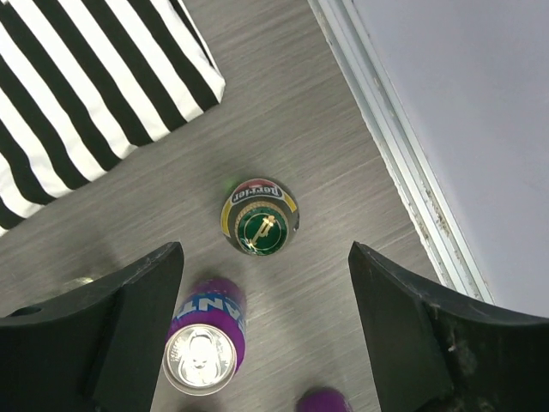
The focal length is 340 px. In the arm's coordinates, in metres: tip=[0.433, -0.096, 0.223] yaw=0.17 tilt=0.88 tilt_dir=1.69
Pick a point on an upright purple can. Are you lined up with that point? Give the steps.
Upright purple can: pixel (205, 343)
Spot straight below the gripper: (263, 246)
Error right in the picture ≈ -0.039 m
Error up in the picture ≈ -0.079 m
Picture right, in the arm's axes = (cos(yaw), sin(yaw)) = (cos(0.17), sin(0.17)) = (0.986, 0.169)
Picture up, in the arm's axes = (-sin(yaw), cos(yaw)) = (-0.169, 0.986)
Move = error right × picture right + error up × picture up = -0.039 × (0.986, 0.169) + (-0.079) × (-0.169, 0.986) = (-0.025, -0.084) m
Goal = tip + move = (0.433, -0.096) + (-0.025, -0.084) = (0.408, -0.180) m
Length of the move = √((-0.025)² + (-0.084)²) = 0.088 m
Lined up (within 0.02 m)? 0.088 ≥ 0.02, so no
